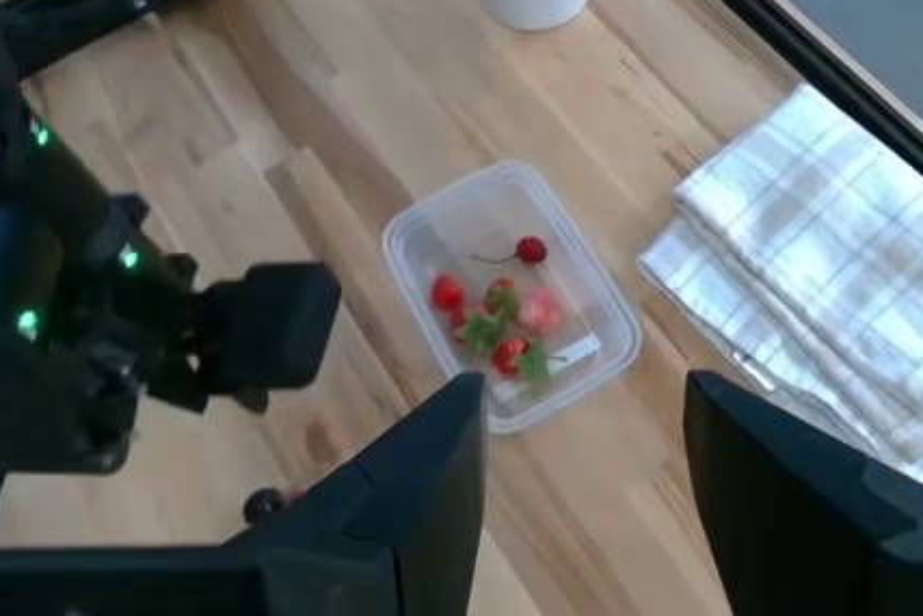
side-to-side offset of the tub at x=513, y=295 from fingertips
Answer in inches. 0.8 inches left
If the hand keeps moving straight where it points, how far until the fingertips are level with the tub at x=513, y=295, in inches? Approximately 15.0 inches
